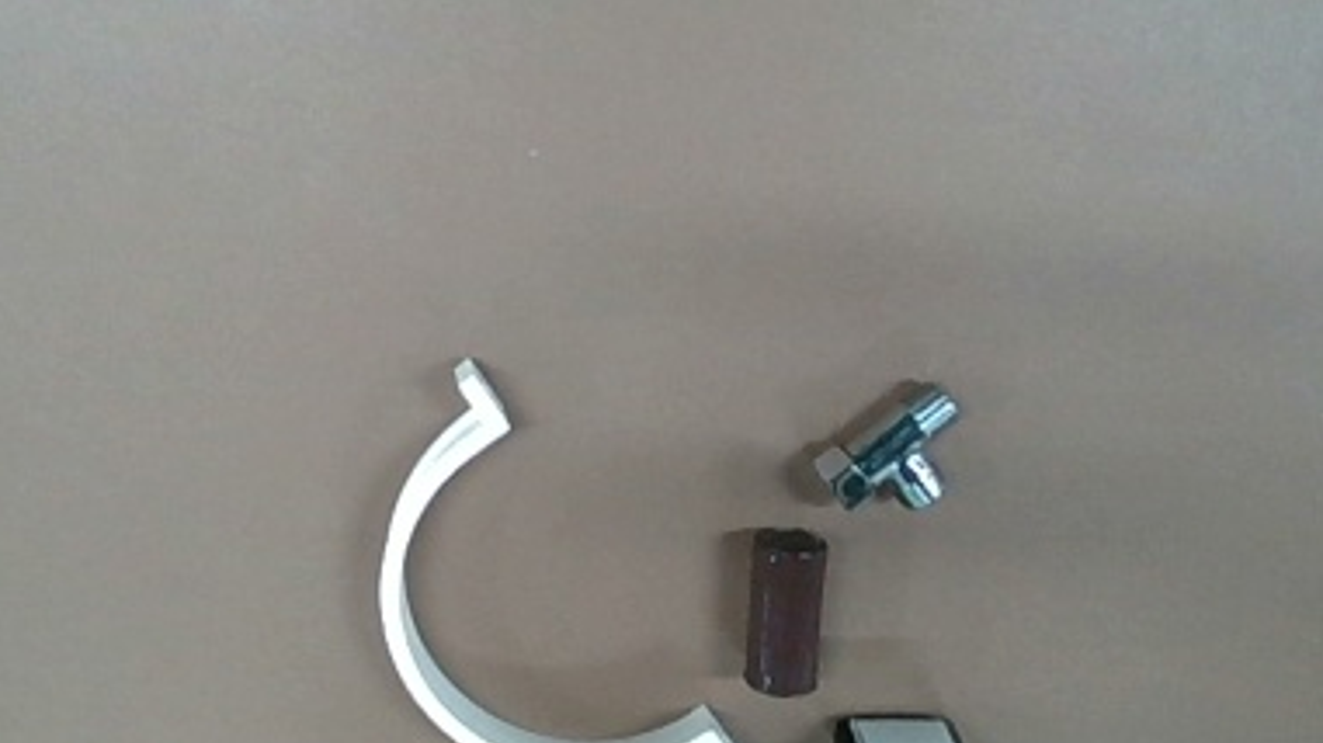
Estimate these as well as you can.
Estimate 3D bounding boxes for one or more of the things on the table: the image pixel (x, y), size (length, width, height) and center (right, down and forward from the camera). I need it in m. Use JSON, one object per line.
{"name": "metal pipe fitting", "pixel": [887, 449], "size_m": [0.058, 0.041, 0.017], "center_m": [0.093, 0.034, 0.537]}
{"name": "dark brown cylinder", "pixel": [786, 564], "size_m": [0.062, 0.028, 0.021], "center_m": [0.049, 0.095, 0.543]}

